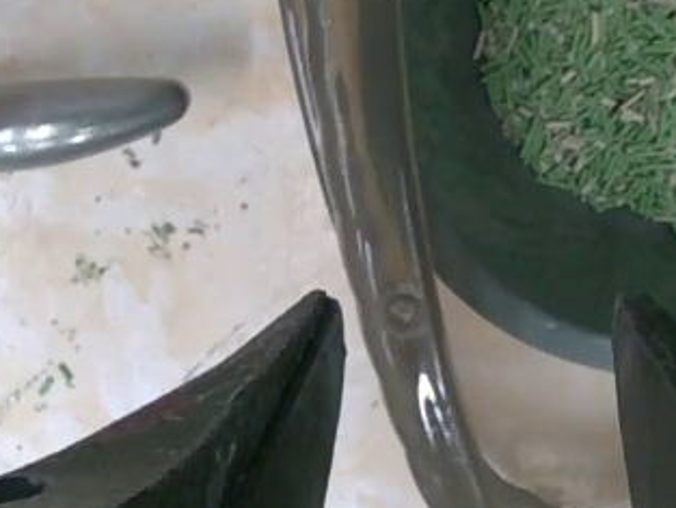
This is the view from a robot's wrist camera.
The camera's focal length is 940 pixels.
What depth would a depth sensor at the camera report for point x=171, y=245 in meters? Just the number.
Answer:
0.271
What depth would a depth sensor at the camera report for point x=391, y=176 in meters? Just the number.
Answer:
0.174
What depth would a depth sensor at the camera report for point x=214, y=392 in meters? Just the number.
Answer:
0.105
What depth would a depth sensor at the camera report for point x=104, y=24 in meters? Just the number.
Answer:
0.251
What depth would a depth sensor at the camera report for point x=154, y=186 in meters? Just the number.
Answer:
0.265
